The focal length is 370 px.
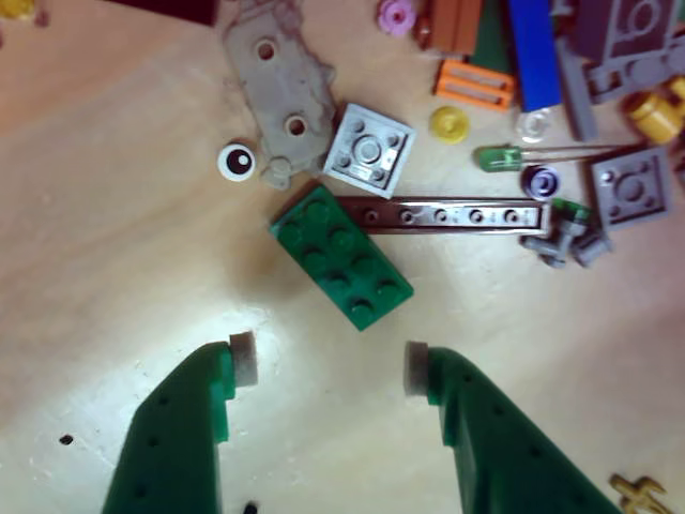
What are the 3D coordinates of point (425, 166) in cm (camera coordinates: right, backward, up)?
(2.0, -8.7, 2.2)

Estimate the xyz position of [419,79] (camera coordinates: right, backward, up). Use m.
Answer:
(0.017, -0.082, 0.040)

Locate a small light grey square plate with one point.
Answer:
(367, 149)

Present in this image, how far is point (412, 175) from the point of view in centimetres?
8.7

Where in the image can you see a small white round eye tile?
[237, 163]

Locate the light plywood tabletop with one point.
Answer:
[118,246]

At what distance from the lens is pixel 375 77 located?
0.082m

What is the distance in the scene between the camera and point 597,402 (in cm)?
10.3

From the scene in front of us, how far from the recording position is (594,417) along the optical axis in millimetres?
104

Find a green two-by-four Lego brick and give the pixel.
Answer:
(340, 255)

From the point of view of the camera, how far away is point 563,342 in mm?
99

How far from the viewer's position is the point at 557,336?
98 millimetres

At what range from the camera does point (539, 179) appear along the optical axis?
3.47 inches

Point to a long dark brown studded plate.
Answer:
[454,215]

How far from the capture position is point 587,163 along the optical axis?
8.9 cm
